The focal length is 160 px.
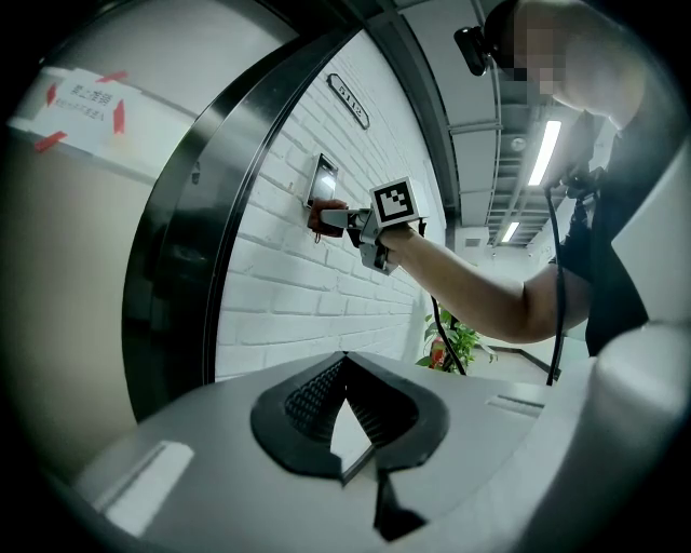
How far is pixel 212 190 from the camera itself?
17.5 centimetres

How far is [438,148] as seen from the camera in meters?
1.999

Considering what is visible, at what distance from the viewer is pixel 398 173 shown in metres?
0.866

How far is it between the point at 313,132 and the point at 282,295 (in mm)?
431

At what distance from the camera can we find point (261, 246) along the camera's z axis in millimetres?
287

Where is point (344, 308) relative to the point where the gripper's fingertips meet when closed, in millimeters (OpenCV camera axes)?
(-13, 52, 400)

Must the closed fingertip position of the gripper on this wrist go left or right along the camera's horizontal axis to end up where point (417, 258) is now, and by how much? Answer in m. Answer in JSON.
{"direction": "right", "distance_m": 0.109}

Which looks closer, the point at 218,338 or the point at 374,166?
the point at 218,338

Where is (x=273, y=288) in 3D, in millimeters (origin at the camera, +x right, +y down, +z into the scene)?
(-147, 28, 314)

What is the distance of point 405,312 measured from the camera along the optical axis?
106.4 centimetres

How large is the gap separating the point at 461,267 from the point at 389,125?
3.391ft

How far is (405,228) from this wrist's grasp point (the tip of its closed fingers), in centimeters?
21.7

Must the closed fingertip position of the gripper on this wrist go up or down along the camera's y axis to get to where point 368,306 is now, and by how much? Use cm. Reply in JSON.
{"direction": "down", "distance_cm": 7.0}

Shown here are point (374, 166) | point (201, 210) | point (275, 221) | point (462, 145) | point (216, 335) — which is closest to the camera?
point (201, 210)

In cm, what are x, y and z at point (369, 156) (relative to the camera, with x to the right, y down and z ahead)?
(9.7, -49.3, 58.3)

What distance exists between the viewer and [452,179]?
2438mm

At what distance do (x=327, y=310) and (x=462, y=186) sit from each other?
3.290 metres

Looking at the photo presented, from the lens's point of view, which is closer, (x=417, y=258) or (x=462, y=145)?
(x=417, y=258)

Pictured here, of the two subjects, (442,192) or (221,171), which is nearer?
(221,171)

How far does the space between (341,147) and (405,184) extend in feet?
1.236

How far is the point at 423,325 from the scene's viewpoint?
5.469 feet

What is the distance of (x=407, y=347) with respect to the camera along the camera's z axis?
1.235 meters

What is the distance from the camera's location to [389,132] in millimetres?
751

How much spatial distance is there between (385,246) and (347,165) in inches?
14.61

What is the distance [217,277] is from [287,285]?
15.0 cm

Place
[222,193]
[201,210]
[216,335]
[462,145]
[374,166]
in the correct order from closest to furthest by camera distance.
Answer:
[201,210]
[222,193]
[216,335]
[374,166]
[462,145]

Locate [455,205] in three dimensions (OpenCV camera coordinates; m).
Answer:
(2.551, -1.633, 3.246)
